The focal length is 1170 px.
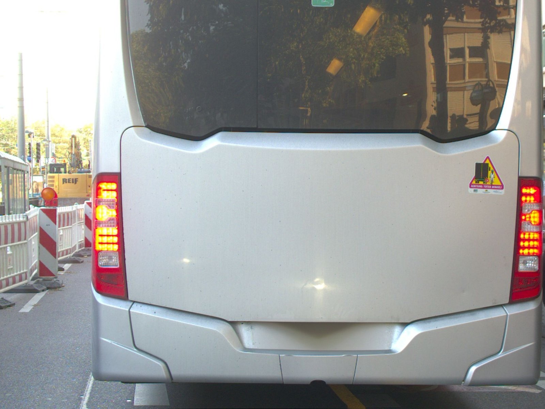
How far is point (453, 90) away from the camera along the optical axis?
247 inches

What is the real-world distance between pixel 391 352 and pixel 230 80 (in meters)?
1.69

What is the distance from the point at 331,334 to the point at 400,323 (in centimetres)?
38

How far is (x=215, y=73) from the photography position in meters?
6.25

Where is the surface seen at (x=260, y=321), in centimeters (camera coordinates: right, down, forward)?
(-7, 63, 629)

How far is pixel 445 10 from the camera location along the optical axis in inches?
247

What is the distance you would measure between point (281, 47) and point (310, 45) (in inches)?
6.2

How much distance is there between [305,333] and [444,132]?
1.30 m

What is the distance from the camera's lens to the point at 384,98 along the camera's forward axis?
6307mm

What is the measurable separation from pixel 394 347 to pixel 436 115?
126 cm

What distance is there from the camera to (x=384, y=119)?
6.26 meters

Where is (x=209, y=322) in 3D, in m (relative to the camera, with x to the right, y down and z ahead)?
(-0.34, 0.63, 6.29)

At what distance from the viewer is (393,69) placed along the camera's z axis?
248 inches

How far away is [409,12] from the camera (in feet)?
20.5

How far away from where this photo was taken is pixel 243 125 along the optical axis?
630 centimetres

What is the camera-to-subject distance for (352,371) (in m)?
6.28

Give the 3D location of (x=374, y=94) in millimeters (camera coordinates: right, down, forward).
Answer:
(551, -589, 6298)

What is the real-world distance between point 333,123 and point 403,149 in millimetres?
401
